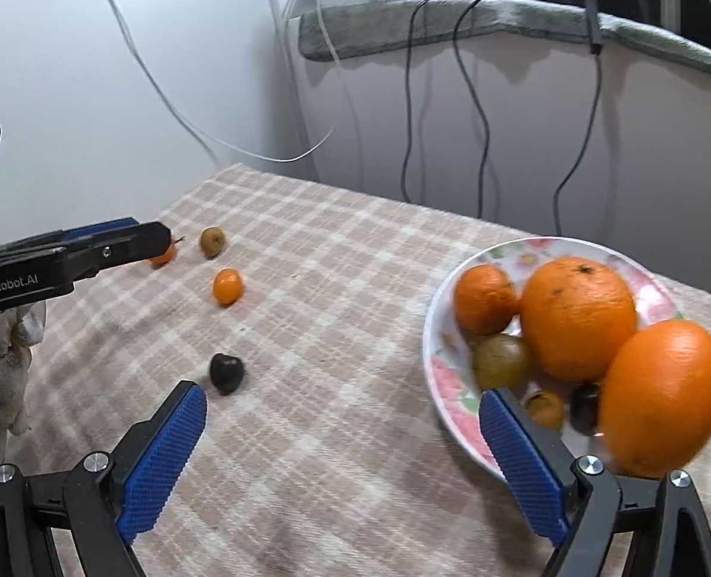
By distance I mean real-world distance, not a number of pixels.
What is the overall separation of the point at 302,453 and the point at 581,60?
1.462ft

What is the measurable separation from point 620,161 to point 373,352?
37.2 cm

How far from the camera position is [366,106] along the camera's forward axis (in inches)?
19.34

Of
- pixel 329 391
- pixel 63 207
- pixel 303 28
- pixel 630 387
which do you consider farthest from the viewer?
pixel 303 28

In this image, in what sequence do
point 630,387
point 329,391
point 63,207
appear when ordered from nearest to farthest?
point 630,387 → point 329,391 → point 63,207

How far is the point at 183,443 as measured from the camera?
0.088 metres

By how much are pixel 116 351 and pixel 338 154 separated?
1.531ft

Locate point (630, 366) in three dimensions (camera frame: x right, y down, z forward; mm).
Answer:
(112, 31, 115)

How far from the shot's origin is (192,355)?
9.45 inches

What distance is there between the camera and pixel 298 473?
0.560ft

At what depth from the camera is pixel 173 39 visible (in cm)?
33.9

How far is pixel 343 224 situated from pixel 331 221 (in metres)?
0.014

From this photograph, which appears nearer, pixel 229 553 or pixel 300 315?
pixel 229 553

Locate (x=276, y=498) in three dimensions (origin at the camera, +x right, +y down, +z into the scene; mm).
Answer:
(-39, 107, 161)

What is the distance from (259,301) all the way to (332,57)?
38.8 centimetres

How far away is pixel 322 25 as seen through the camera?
16.20 inches

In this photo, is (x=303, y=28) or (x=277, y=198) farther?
(x=303, y=28)

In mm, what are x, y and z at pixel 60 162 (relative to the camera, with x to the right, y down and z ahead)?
(-325, -141, 287)

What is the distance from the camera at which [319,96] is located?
52.2 cm

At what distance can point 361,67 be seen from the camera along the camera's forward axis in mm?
448

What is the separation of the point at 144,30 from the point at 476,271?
45.2 centimetres

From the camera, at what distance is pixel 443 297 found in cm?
20.5

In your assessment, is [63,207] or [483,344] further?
[63,207]
